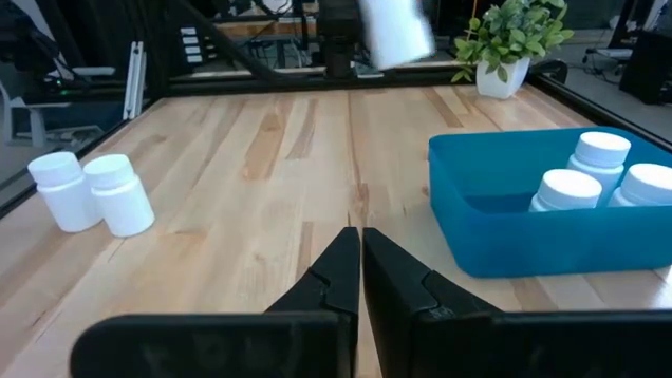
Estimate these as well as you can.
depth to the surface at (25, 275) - 0.289 m.
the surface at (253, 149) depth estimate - 0.474 m.
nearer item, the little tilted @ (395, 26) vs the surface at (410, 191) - The little tilted @ (395, 26).
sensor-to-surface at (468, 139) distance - 0.341 m.
